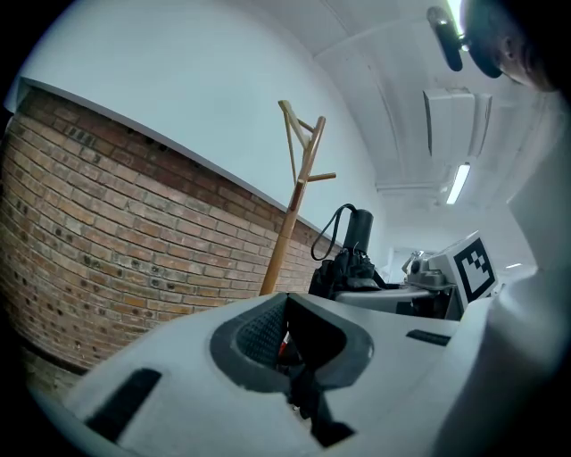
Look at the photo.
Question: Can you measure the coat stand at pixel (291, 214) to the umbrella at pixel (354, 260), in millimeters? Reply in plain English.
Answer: Measured in 3D, the distance from the coat stand at pixel (291, 214) to the umbrella at pixel (354, 260) is 232 mm.

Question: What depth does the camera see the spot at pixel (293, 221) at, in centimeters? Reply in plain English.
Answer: The distance between the lens and the spot at pixel (293, 221) is 36.4 cm.

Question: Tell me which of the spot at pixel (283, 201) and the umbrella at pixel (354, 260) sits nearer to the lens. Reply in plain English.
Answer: For the spot at pixel (283, 201) versus the umbrella at pixel (354, 260), closer to the camera is the umbrella at pixel (354, 260).

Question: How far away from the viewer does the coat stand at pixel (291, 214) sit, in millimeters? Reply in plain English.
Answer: In camera coordinates, the coat stand at pixel (291, 214) has a depth of 363 mm.

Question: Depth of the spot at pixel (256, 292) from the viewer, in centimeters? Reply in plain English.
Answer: The spot at pixel (256, 292) sits 83.0 cm from the camera.

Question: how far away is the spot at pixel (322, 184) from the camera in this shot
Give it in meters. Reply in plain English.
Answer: The spot at pixel (322, 184) is at a depth of 0.994 m.

